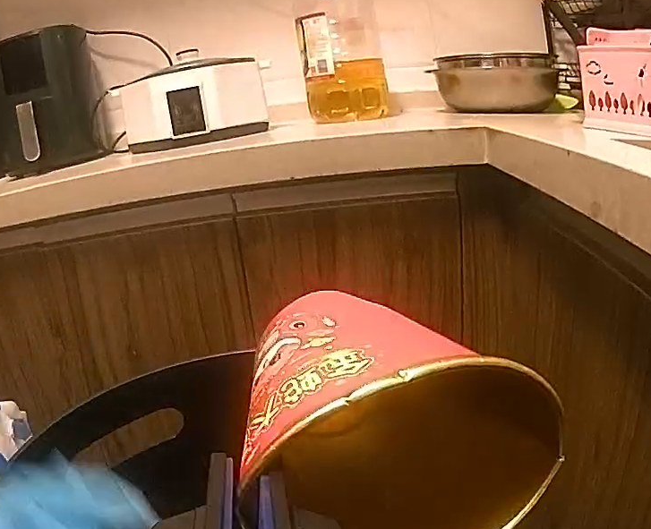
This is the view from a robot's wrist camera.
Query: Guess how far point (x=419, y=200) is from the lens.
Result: 0.718 m
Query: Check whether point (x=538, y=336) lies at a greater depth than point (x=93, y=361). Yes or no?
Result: No
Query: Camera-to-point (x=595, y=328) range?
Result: 0.449 m
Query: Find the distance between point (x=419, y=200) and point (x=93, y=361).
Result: 0.533 m
